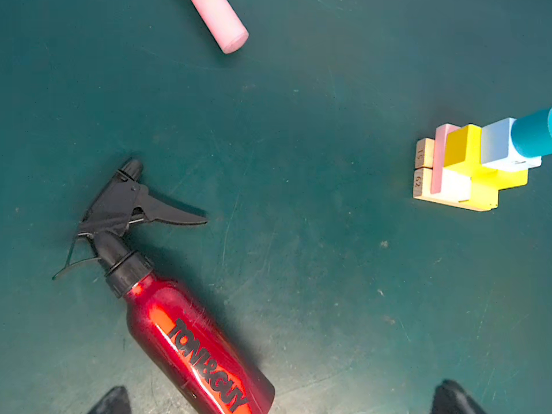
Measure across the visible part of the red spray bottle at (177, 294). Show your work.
Real size ≈ 17.2 cm
Edges: (89, 208), (273, 389)
Size in the image = √((273 − 89)² + (389 − 208)²) = 258 px
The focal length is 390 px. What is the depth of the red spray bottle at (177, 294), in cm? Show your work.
Distance = focal length × real size ÷ size in the image = 390 × 17.2 ÷ 258 = 26.0 cm
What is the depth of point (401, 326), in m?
0.340
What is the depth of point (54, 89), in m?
0.292
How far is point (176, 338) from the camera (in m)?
0.251
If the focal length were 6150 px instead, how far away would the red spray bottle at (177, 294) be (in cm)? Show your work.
Distance = focal length × real size ÷ size in the image = 6150 × 17.2 ÷ 258 = 410.0 cm
